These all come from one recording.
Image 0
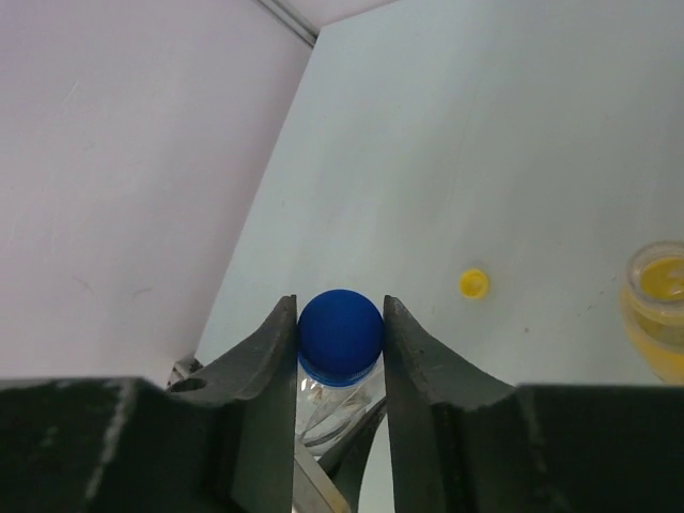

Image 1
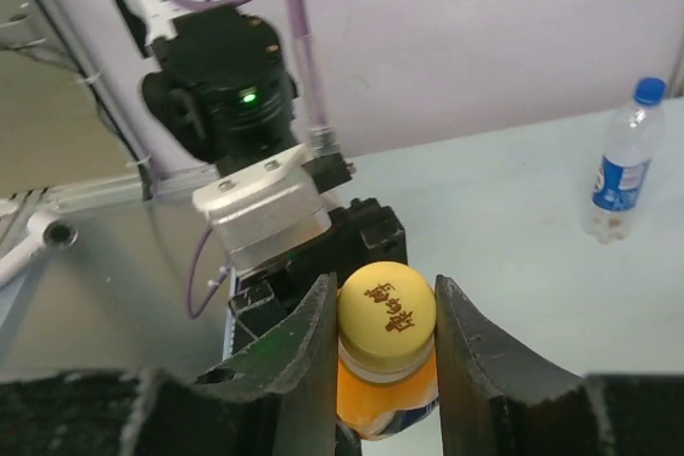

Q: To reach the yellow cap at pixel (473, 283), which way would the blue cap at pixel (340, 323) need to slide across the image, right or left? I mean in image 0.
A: right
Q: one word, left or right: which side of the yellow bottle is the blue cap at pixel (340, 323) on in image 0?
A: left
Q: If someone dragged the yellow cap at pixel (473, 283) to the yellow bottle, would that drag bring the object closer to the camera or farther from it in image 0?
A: closer
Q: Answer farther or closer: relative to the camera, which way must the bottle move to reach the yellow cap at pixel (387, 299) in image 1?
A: closer
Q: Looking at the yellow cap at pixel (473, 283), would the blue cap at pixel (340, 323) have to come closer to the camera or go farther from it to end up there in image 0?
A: farther
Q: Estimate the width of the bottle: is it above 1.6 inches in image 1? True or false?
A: true
